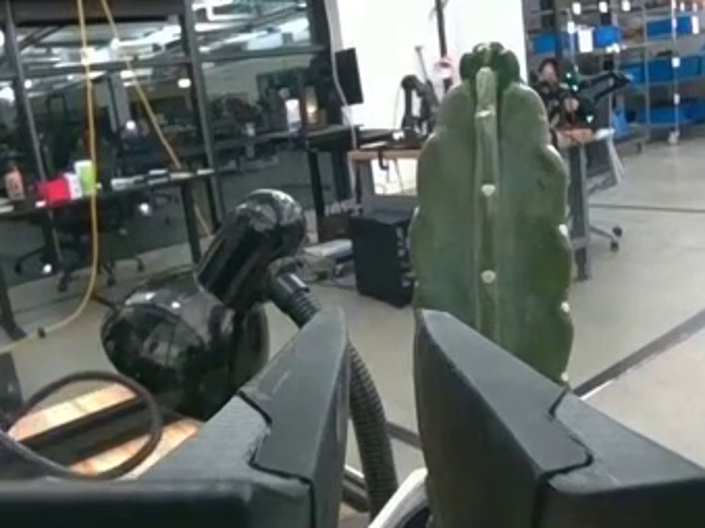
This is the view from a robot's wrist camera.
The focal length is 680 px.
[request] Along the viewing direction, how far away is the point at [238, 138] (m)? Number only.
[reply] 5.20
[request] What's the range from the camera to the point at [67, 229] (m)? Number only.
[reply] 4.59
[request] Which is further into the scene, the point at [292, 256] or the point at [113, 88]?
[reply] point at [113, 88]
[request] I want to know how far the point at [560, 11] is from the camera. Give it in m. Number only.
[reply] 4.88
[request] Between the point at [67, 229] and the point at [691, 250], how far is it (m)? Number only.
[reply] 4.02
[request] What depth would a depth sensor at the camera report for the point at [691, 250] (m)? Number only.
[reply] 4.10
